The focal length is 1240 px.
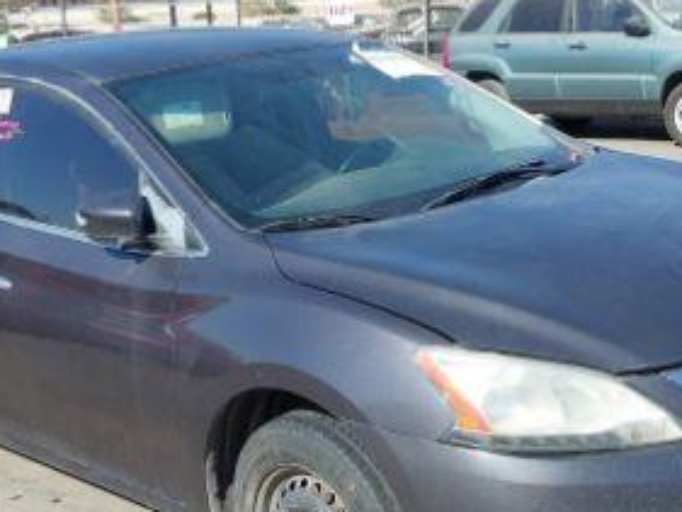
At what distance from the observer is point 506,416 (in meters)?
2.86

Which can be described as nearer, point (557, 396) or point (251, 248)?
point (557, 396)

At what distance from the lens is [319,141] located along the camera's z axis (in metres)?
4.09

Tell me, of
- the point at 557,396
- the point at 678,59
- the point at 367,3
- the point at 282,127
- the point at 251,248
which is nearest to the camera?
the point at 557,396

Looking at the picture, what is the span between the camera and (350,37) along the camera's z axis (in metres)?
4.95

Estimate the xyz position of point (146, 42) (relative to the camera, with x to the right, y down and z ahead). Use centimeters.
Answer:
(-72, -79, 467)

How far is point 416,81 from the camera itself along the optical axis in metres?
4.65

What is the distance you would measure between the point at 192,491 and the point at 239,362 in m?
0.55

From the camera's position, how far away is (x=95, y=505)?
14.9 ft

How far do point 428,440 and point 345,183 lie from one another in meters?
1.21

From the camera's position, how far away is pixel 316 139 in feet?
13.4

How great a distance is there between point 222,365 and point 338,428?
1.43 ft

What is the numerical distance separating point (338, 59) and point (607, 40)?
9.70m

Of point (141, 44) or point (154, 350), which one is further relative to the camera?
point (141, 44)

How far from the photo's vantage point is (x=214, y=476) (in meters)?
3.58

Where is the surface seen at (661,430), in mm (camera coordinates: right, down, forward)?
(726, 397, 2824)

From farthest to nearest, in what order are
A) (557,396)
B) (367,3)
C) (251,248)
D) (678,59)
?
(367,3) → (678,59) → (251,248) → (557,396)

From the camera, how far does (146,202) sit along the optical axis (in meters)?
3.71

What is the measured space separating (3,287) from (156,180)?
2.64 ft

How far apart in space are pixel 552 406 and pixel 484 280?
413 millimetres

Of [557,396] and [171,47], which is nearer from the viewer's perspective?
[557,396]

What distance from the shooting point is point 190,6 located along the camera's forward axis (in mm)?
41620

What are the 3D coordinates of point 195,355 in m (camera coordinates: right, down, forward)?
(-0.41, 0.28, 3.47)
